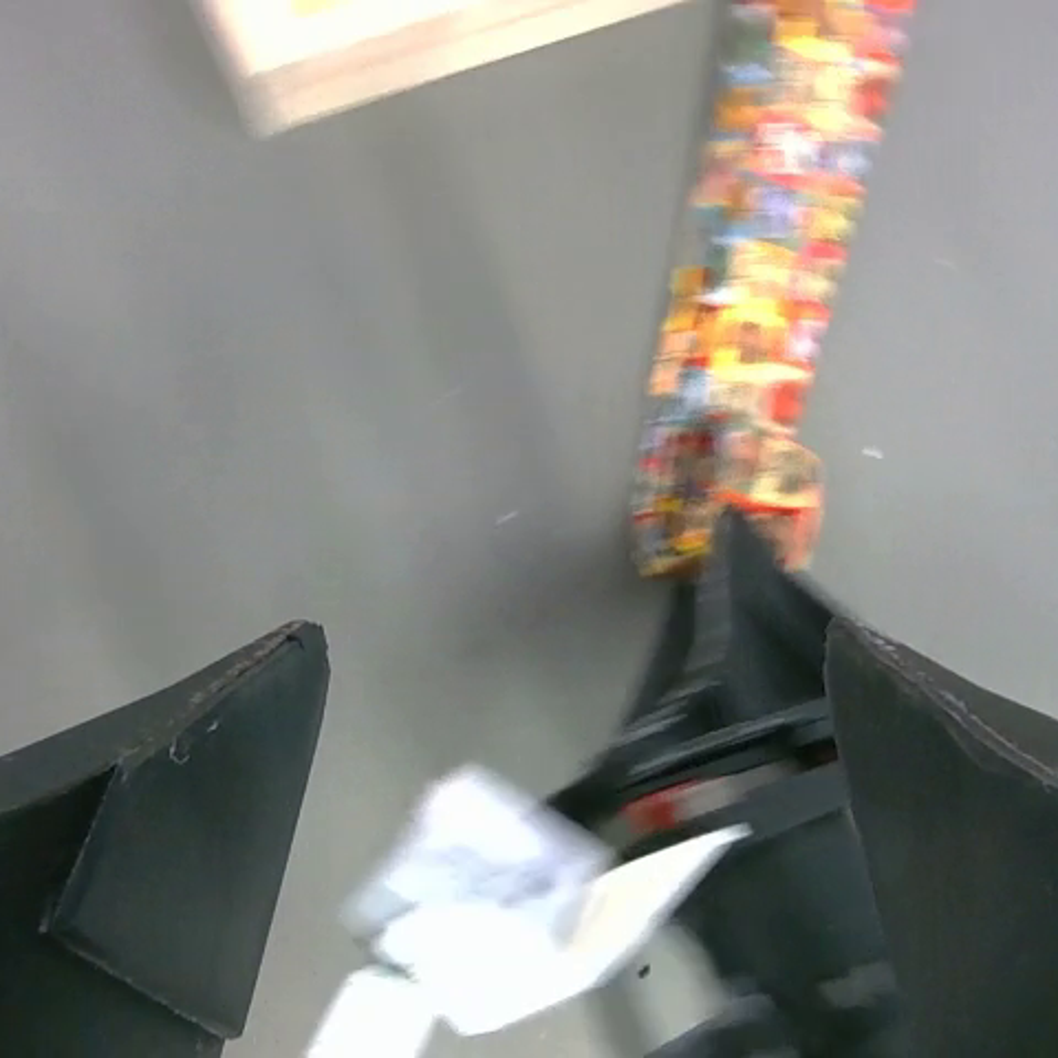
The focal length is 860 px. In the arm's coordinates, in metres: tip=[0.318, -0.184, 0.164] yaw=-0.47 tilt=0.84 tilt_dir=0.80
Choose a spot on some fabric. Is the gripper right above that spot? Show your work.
Fabric: at (807, 67)
Spot straight below the gripper: (438, 554)
Error right in the image: about 0.130 m
Error up in the image: about 0.169 m
Image right, in the arm's axes = (cos(yaw), sin(yaw)) = (cos(-0.47), sin(-0.47)) = (0.892, -0.453)
Image up, in the arm's axes = (-sin(yaw), cos(yaw)) = (0.453, 0.892)
Move = error right * image right + error up * image up = 0.130 * (0.892, -0.453) + 0.169 * (0.453, 0.892) = (0.193, 0.092) m
Goal = tip + move = (0.318, -0.184) + (0.193, 0.092) = (0.511, -0.092) m
Length of the move = sqrt(0.193^2 + 0.092^2) = 0.214 m
Lined up (within 0.02 m)? 0.214 >= 0.02, so no
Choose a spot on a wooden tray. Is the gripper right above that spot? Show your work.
Wooden tray: at (303, 60)
Spot straight below the gripper: (438, 554)
Error right in the image: about -0.042 m
Error up in the image: about 0.133 m
Image right, in the arm's axes = (cos(yaw), sin(yaw)) = (cos(-0.47), sin(-0.47)) = (0.892, -0.453)
Image up, in the arm's axes = (-sin(yaw), cos(yaw)) = (0.453, 0.892)
Move = error right * image right + error up * image up = -0.042 * (0.892, -0.453) + 0.133 * (0.453, 0.892) = (0.023, 0.138) m
Goal = tip + move = (0.318, -0.184) + (0.023, 0.138) = (0.341, -0.046) m
Length of the move = sqrt(0.023^2 + 0.138^2) = 0.140 m
Lined up (within 0.02 m)? 0.140 >= 0.02, so no
